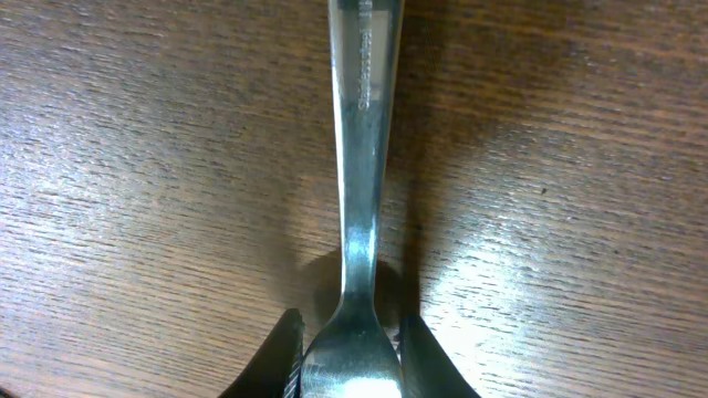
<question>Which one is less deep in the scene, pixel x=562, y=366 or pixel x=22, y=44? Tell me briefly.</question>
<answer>Pixel x=22, y=44 sits closer.</answer>
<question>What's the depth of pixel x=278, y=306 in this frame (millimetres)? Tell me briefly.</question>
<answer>Approximately 102 millimeters.</answer>
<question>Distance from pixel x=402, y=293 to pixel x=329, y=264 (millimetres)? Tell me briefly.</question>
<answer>The distance is about 20 millimeters.</answer>
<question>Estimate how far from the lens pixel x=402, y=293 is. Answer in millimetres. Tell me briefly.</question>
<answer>About 93 millimeters from the camera.</answer>
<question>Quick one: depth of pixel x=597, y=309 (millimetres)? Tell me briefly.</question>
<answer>Pixel x=597, y=309 sits about 86 millimeters away.</answer>
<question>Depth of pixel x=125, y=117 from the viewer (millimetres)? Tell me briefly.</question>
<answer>The depth is 80 millimeters.</answer>
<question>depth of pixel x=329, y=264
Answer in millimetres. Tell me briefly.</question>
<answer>Maybe 92 millimeters.</answer>
